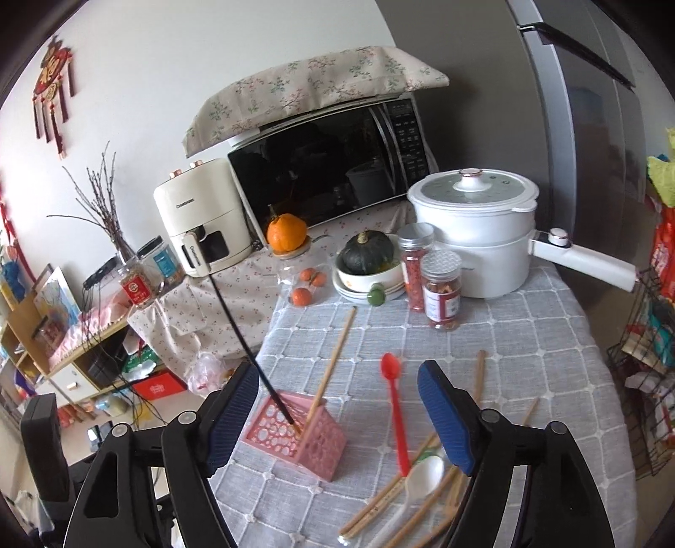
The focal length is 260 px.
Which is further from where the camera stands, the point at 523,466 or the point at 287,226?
the point at 287,226

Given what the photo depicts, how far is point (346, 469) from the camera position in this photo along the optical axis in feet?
0.863

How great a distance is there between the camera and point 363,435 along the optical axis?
29.5cm

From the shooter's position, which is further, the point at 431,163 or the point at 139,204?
the point at 139,204

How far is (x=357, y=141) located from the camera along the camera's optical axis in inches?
19.60

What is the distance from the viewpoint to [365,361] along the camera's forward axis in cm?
39.0

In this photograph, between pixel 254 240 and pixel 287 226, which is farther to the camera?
pixel 254 240

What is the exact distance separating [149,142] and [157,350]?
714 mm

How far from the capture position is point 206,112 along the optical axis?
36.7cm

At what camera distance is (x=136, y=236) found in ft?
2.426

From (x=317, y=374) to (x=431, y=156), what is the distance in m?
0.584

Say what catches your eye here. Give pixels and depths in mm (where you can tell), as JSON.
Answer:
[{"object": "black chopstick", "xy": [248, 350], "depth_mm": 256}, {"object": "white pot", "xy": [473, 228], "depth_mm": 320}, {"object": "pink openwork holder", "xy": [295, 439]}, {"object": "green squash", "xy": [367, 257], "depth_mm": 458}, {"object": "white spoon", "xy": [424, 472], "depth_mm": 227}, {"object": "wooden chopstick", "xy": [331, 367], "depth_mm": 392}]

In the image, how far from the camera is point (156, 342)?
669mm

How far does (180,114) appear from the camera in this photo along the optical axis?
1.900 ft

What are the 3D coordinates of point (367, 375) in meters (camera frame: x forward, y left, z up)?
(0.368, -0.041, -0.115)

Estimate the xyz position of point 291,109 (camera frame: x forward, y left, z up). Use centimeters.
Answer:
(41.5, 9.6, 37.4)

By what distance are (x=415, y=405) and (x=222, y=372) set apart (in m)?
0.563

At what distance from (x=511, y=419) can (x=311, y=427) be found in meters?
0.237
